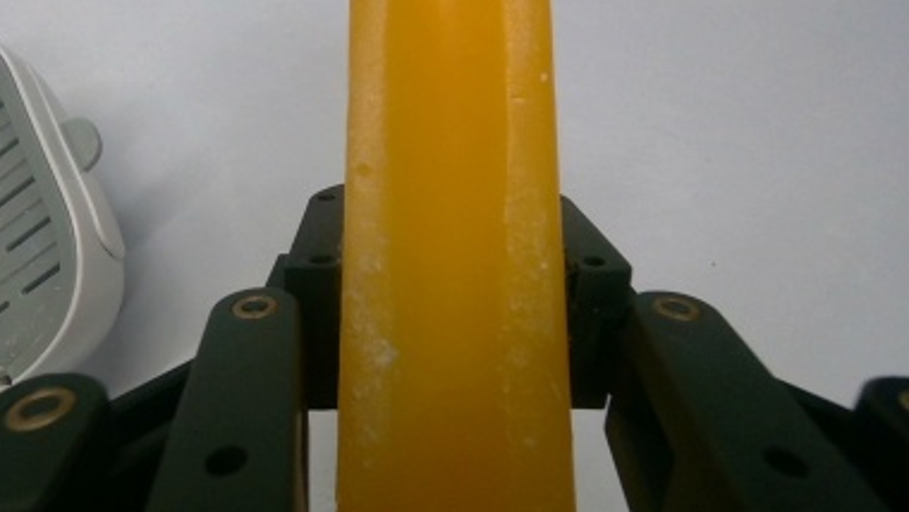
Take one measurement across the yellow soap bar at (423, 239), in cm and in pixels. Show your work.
Actual size: about 3.1 cm
Edge pixels: (345, 239), (560, 239)
Apparent size = 560 - 345 = 215 px
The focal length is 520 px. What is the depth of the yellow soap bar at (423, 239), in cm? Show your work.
Distance = focal length * actual size / apparent size = 520 * 3.1 / 215 = 7.5 cm
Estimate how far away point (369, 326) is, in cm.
7.3
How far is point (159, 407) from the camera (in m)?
0.071
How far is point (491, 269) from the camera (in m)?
0.073
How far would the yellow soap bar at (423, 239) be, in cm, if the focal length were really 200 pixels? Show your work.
Distance = focal length * actual size / apparent size = 200 * 3.1 / 215 = 2.9 cm
